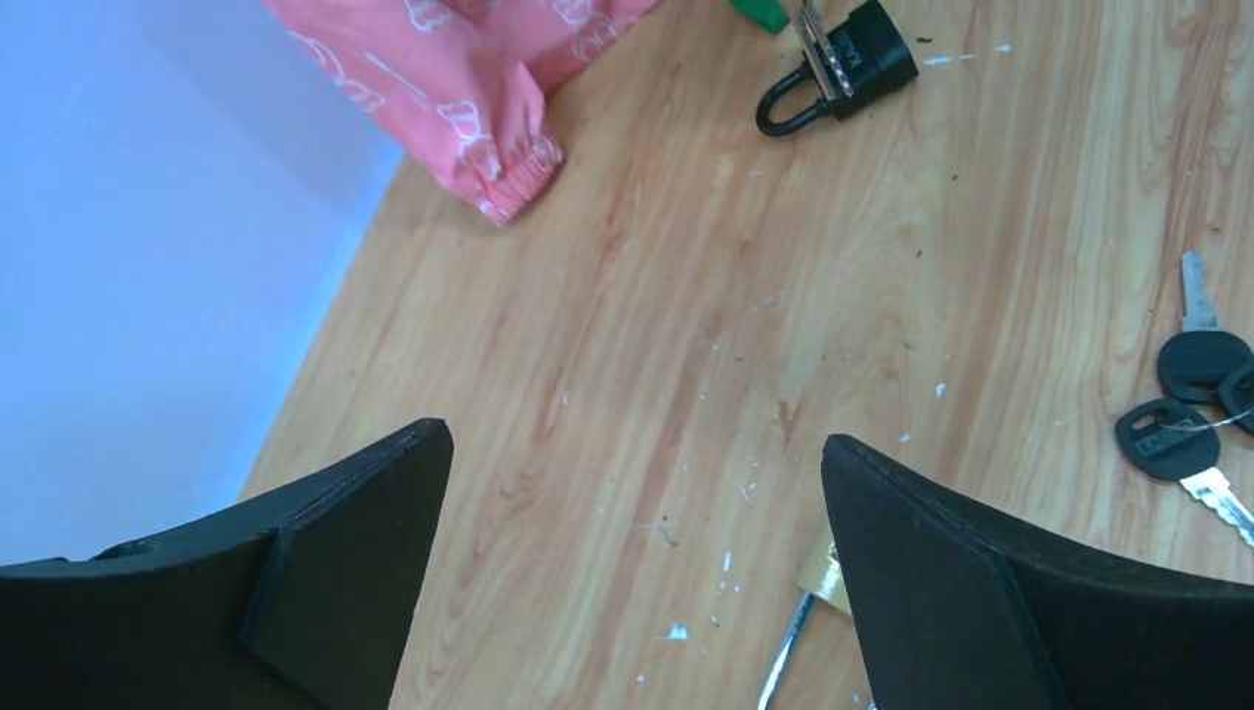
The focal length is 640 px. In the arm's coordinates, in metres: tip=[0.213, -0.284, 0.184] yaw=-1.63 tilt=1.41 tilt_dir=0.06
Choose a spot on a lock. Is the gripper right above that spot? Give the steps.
Lock: pixel (859, 62)
Where the gripper would land: (866, 568)
Error right in the picture: about 0.046 m
Error up in the picture: about 0.255 m
Picture right, in the arm's axes = (cos(yaw), sin(yaw)) = (cos(-1.63), sin(-1.63)) = (-0.059, -0.998)
Picture up, in the arm's axes = (-sin(yaw), cos(yaw)) = (0.998, -0.059)
Move = error right * picture right + error up * picture up = 0.046 * (-0.059, -0.998) + 0.255 * (0.998, -0.059) = (0.252, -0.061) m
Goal = tip + move = (0.213, -0.284) + (0.252, -0.061) = (0.465, -0.345) m
Distance to move = sqrt(0.252^2 + (-0.061)^2) = 0.259 m
Lined up (within 0.02 m)? 0.259 >= 0.02, so no
